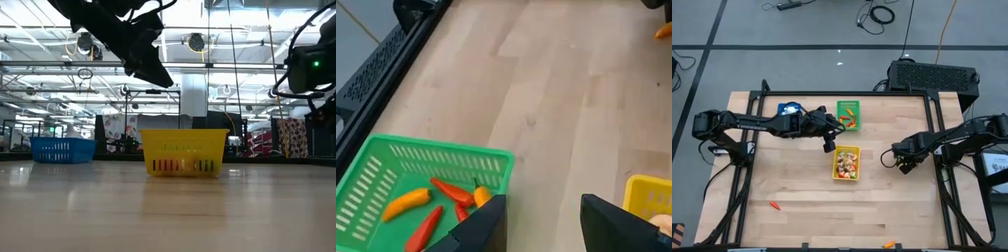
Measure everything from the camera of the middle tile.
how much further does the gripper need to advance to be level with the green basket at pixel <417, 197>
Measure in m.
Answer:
0.169m
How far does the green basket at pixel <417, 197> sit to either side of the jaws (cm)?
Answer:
10.8cm left
